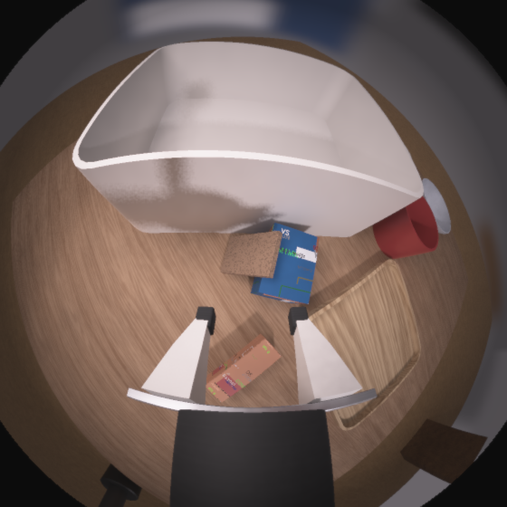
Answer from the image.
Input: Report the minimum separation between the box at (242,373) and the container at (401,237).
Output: Approximately 26 centimeters.
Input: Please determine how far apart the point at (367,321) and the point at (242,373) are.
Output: Approximately 22 centimeters.
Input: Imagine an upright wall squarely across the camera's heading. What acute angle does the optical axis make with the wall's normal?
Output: Approximately 73°.
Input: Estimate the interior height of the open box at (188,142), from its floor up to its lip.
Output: Approximately 15 centimeters.
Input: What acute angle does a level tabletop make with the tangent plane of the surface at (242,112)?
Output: Approximately 0°.
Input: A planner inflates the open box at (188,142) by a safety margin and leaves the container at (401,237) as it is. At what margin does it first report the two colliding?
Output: Approximately 3 centimeters.
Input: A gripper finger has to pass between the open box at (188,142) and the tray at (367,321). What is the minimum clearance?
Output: Approximately 7 centimeters.
